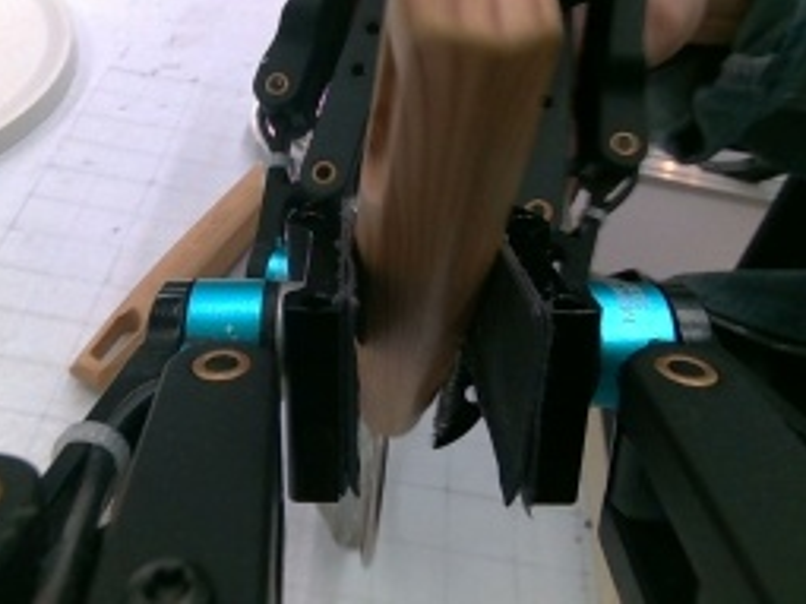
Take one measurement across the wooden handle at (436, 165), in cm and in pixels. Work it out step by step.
Actual span ~ 1.8 cm
Edges: (364, 155), (520, 177)
Span in the image = sqrt((520 - 364)**2 + (177 - 155)**2) = 158 px
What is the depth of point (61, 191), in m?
0.30
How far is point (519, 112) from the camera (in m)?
0.07
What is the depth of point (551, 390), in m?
0.08
